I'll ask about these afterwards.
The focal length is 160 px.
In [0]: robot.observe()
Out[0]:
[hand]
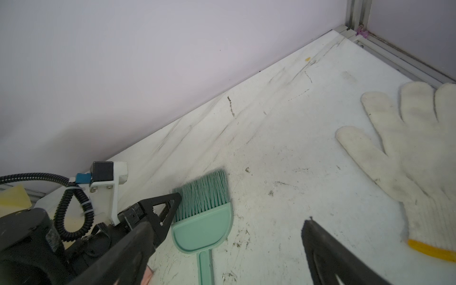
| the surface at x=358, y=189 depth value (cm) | 20.8 |
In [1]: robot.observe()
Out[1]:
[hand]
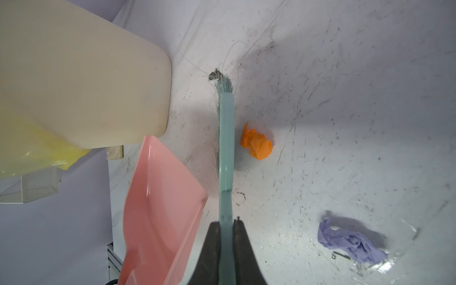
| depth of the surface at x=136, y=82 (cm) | 26.4 |
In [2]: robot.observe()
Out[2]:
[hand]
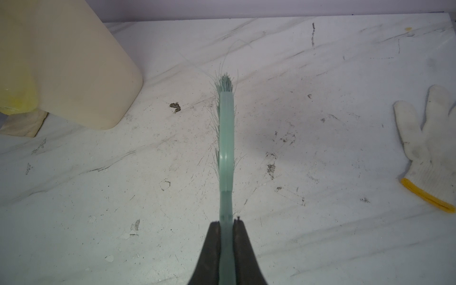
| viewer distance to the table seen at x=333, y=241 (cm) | 25.6 |
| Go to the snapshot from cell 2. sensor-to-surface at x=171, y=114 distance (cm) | 38.1 |
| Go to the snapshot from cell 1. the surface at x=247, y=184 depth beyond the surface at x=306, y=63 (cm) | 4.9 |
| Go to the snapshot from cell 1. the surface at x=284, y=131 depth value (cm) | 18.5 |
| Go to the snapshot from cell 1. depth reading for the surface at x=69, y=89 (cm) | 20.1 |
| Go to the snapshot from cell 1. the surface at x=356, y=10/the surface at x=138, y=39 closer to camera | surface at x=356, y=10 |
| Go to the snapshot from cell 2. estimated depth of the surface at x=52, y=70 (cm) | 25.1 |
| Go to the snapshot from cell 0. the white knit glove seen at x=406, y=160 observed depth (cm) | 19.5 |
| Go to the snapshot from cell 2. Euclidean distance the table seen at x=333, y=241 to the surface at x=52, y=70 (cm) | 51.2 |
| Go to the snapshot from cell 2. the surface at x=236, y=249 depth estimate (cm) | 7.1 |
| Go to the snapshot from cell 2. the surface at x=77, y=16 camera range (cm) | 26.0 |
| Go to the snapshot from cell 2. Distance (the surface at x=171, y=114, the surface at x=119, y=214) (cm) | 22.2 |
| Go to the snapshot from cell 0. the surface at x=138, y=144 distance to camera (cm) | 48.8 |
